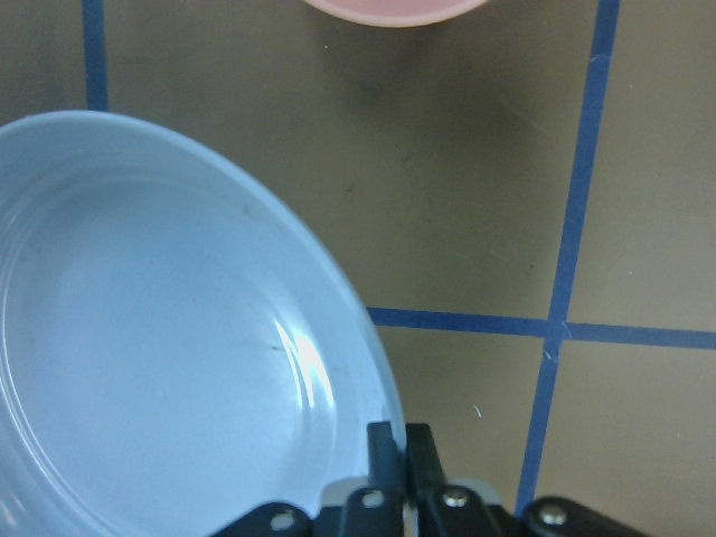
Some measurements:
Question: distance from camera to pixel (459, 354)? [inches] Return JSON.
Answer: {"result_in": 11.2}

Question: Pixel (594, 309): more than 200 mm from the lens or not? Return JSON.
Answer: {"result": true}

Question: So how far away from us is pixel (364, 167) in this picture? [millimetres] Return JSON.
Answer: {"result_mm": 259}

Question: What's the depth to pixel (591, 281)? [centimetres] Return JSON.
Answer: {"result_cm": 27.2}

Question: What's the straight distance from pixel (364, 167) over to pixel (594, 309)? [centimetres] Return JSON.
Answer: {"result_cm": 14.3}

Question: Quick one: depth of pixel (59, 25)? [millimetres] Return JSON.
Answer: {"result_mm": 245}

